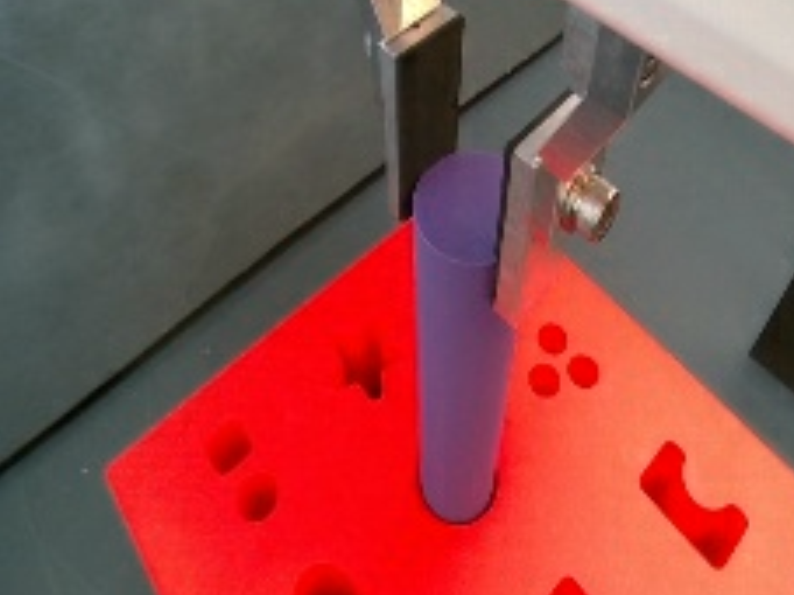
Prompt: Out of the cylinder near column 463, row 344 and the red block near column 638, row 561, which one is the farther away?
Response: the red block

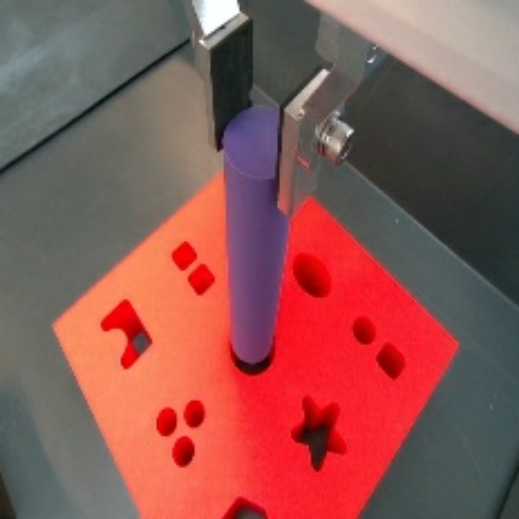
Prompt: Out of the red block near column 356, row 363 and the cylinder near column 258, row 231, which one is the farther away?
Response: the red block

